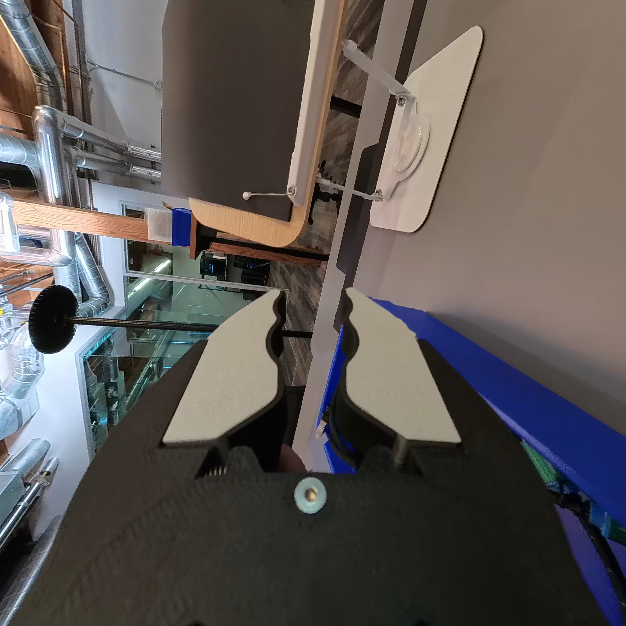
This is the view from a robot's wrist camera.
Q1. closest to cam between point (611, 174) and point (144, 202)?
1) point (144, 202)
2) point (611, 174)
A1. 2)

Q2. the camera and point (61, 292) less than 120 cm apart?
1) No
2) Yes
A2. 1)

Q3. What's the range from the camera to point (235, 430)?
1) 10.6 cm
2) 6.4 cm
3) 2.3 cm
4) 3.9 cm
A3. 2)

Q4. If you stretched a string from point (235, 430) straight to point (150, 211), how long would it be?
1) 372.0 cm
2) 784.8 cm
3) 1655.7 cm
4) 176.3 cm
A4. 4)

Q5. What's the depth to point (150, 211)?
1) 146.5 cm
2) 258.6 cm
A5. 1)

